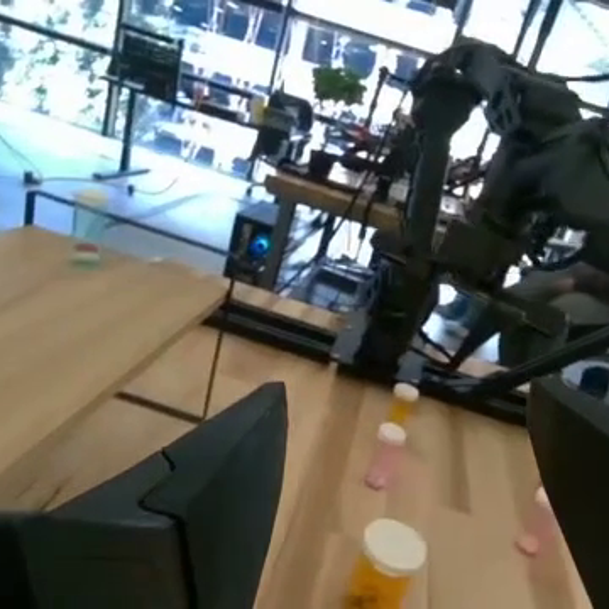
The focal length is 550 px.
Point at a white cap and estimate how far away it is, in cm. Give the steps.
Pixel: (395, 547)
Endpoints: (395, 521), (395, 576)
Apparent size = 576 − 521 = 55 px
Real size ≈ 4.0 cm
Depth = focal length × real size ÷ apparent size = 550 × 4.0 ÷ 55 = 40.0 cm
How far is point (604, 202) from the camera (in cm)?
41.2
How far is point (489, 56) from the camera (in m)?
0.58
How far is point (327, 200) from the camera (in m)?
2.00
